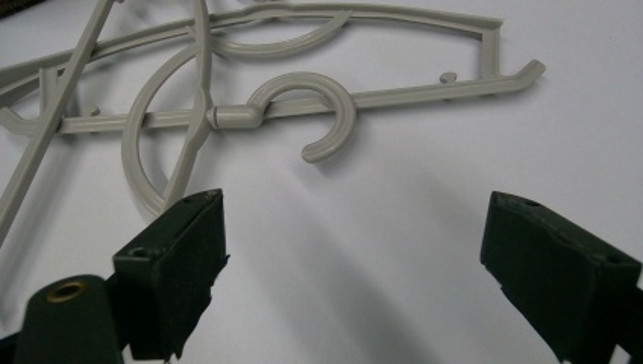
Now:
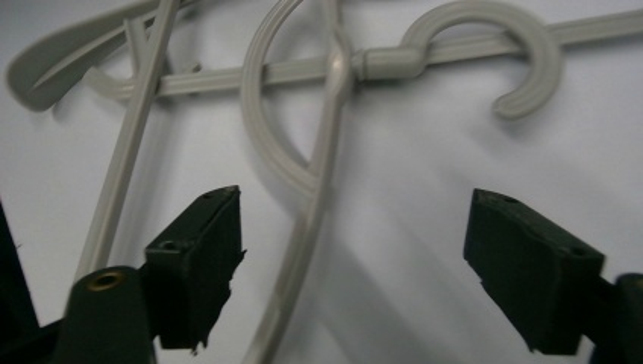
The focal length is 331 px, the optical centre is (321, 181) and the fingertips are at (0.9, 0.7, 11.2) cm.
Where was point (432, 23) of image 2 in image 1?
[271, 89]
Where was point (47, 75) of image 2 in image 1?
out of view
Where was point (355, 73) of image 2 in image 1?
[209, 123]
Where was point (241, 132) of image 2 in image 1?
[121, 166]
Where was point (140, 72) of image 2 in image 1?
[44, 113]
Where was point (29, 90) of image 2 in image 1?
out of view
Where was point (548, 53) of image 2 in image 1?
[347, 114]
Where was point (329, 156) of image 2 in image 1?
[180, 188]
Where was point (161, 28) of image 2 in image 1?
[68, 77]
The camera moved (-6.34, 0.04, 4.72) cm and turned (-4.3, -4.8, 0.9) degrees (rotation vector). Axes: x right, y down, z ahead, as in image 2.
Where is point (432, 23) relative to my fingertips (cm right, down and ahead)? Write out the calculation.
Same point in image 1: (271, 89)
Lens distortion: small
With the camera's turn undone = (271, 89) rotated by (4.3, 4.8, -0.9) degrees = (297, 63)
Disparity in x = 297 - 432 = -135 px
Pixels from centre = 297 - 321 = -24 px
Depth = (focal length * move right - pixels from centre * move ahead) / disparity = (331 * (-6.34) - (-24) * 4.72) / (-135) = (-2098.54 - (-113.28)) / (-135) = -1985.26 / (-135) = 14.7 cm
Right of the camera = (x - centre x) * depth / focal length = (432 - 321) * 14.7 / 331 = 4.9 cm
Down from the camera = (y - centre y) * depth / focal length = (23 - 181) * 14.7 / 331 = -7.0 cm
From the fingertips = (right, down, depth) - fingertips = (4.9, -7.0, 14.7) - (0.9, 0.7, 11.2) = (4.0, -7.7, 3.5) cm
Is that point where the fingertips would close? no
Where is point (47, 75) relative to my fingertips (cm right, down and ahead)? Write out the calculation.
Same point in image 1: out of view, so can't triangulate
Depth: about 17.8 cm
Right of the camera: about -14.9 cm
Down from the camera: about -5.8 cm
From the fingertips = (right, down, depth) - fingertips = (-14.9, -5.8, 17.8) - (0.9, 0.7, 11.2) = (-15.8, -6.5, 6.6) cm
Is that point where the fingertips would close? no
